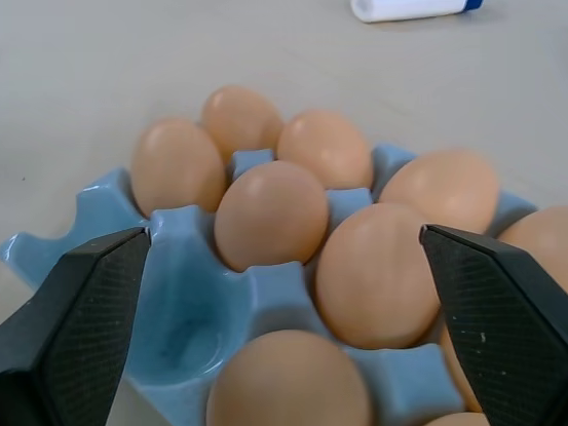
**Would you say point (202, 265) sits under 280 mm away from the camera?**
yes

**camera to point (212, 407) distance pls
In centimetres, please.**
10.9 cm

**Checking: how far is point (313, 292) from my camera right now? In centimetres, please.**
14.7 cm

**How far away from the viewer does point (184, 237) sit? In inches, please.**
6.0 in

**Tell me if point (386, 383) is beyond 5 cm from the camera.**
yes

